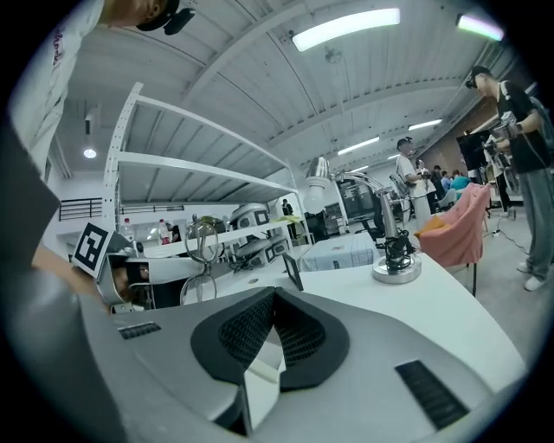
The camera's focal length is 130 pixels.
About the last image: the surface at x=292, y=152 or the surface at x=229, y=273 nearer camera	The surface at x=229, y=273.
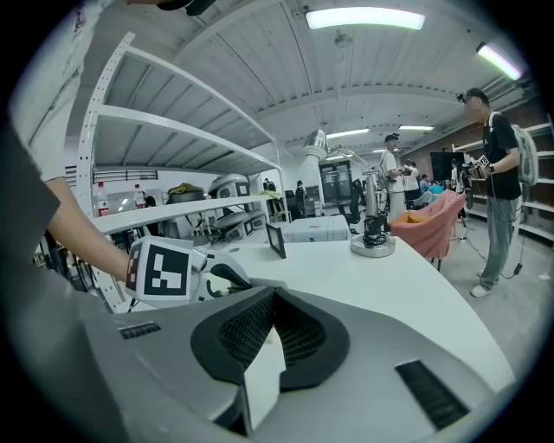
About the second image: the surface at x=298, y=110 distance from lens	2.41 m.
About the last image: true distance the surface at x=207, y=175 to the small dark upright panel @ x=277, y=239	4.22 m.
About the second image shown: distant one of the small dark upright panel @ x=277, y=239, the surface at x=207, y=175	The surface at x=207, y=175.
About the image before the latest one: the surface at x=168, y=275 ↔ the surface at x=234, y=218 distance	1.17 m.
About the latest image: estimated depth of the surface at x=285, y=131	3.28 m.
